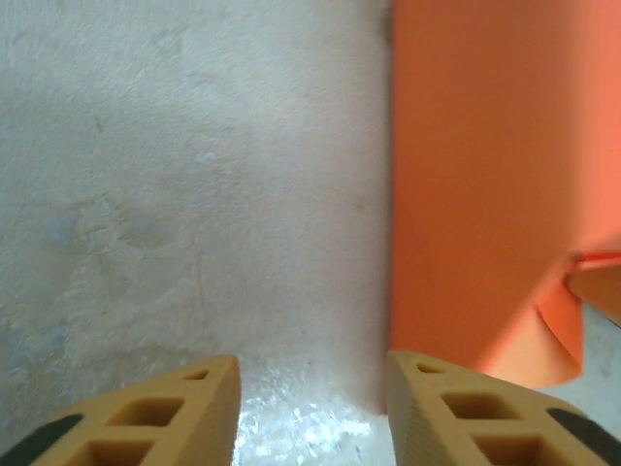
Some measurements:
measured depth of point (x=469, y=92) - 112 millimetres
point (x=469, y=92) to point (x=45, y=172) dist - 120 millimetres
point (x=21, y=145) camera distance - 96 millimetres
camera-to-point (x=116, y=353) distance - 103 millimetres
